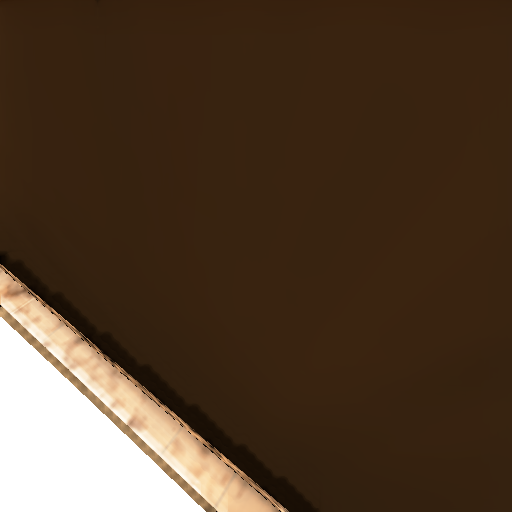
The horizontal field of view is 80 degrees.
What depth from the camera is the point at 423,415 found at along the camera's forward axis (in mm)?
105

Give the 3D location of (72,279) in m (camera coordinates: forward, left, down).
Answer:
(0.327, 0.197, 0.025)

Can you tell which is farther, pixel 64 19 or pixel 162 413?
pixel 162 413

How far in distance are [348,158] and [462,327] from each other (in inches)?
1.94

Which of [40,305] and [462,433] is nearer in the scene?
[462,433]

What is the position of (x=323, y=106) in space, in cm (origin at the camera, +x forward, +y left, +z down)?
(6.1, -1.3, -3.0)

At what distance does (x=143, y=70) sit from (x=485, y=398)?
12.9 cm

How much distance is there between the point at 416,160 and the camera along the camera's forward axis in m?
0.06

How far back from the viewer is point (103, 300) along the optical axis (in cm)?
30.0

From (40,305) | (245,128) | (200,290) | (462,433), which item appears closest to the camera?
(245,128)

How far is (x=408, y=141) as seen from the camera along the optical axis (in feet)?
0.18

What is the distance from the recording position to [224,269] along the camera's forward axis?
0.404 ft

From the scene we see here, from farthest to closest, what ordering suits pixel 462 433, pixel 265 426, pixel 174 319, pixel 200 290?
pixel 265 426 → pixel 174 319 → pixel 200 290 → pixel 462 433

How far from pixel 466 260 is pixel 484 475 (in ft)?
0.31

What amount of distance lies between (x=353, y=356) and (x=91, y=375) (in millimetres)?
712

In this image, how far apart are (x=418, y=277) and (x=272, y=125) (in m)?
0.05

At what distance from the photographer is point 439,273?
6.8 cm

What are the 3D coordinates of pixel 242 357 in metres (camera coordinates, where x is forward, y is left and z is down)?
(0.173, 0.008, 0.057)

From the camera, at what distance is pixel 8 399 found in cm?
62.2

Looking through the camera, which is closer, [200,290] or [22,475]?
[200,290]

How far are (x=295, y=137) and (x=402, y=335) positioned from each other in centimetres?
6.2

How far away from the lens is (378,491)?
177mm

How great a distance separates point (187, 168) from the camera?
0.10m
